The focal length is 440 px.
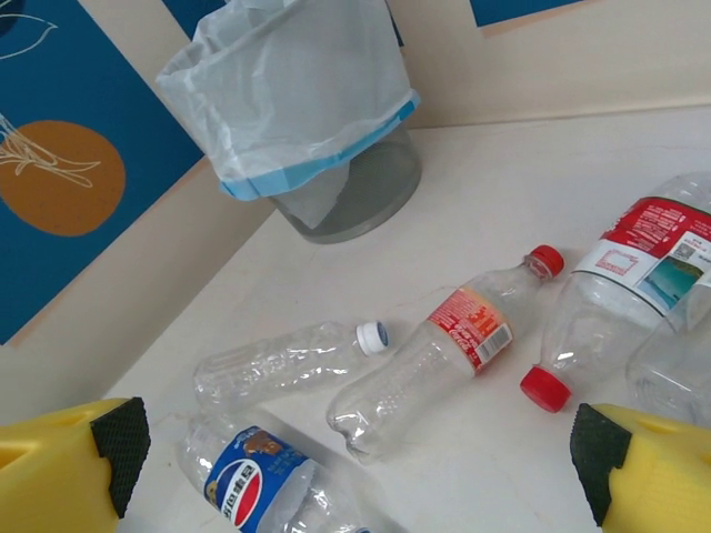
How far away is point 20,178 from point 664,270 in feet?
2.409

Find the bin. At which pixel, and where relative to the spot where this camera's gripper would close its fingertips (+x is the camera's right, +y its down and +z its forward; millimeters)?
(306, 107), offset (-50, -198, 355)

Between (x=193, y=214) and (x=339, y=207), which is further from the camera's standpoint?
(x=193, y=214)

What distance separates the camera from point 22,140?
1.893 feet

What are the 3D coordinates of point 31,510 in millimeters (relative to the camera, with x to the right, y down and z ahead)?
(-47, 36, 63)

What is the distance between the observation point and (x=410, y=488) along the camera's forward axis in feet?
1.101

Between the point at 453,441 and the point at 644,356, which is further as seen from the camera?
the point at 453,441

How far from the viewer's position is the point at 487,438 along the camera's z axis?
0.334 metres

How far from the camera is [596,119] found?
1.727 feet

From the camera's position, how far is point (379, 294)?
50.1 centimetres

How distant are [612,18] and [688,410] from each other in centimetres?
42.6

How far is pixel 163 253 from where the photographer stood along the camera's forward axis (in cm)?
73.3

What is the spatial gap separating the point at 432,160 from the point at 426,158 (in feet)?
0.056

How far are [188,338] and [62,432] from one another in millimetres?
593

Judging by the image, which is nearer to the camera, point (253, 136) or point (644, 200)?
point (644, 200)

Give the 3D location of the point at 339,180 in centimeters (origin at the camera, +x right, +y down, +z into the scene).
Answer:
(-1.8, -10.9, 55.1)

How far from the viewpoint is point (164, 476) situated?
0.466m

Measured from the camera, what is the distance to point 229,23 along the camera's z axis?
1.966 feet
